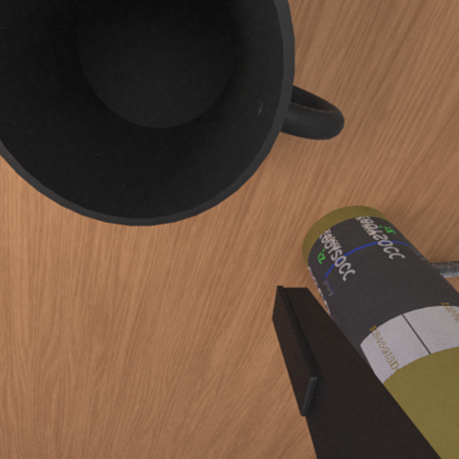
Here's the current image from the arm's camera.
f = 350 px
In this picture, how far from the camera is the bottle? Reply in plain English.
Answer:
In camera coordinates, the bottle has a depth of 14 cm.
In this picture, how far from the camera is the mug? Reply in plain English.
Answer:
In camera coordinates, the mug has a depth of 20 cm.
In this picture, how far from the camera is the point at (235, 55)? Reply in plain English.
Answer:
In camera coordinates, the point at (235, 55) has a depth of 18 cm.
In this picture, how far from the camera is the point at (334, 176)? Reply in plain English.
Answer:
In camera coordinates, the point at (334, 176) has a depth of 23 cm.
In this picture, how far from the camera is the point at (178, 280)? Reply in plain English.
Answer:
In camera coordinates, the point at (178, 280) has a depth of 27 cm.
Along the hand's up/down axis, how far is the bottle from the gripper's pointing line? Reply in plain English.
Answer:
In the wrist view, the vertical jog that puts the tool tip in line with the bottle is 4 cm down.
